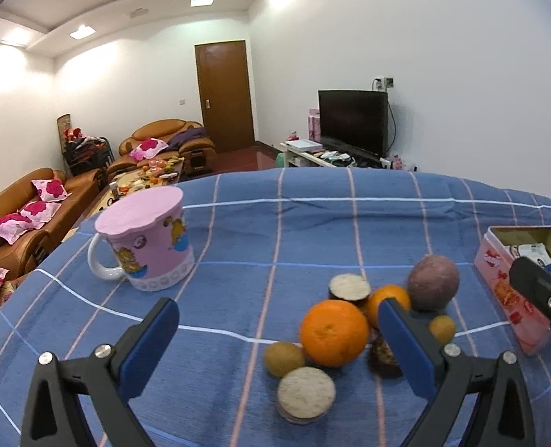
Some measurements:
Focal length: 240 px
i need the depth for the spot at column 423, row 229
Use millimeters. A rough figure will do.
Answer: I'd estimate 250 millimetres.
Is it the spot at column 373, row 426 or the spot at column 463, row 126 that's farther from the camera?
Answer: It would be the spot at column 463, row 126.
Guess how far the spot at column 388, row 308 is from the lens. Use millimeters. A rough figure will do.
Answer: Its depth is about 94 millimetres.
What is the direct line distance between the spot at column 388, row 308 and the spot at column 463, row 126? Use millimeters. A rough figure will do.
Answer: Approximately 1361 millimetres.
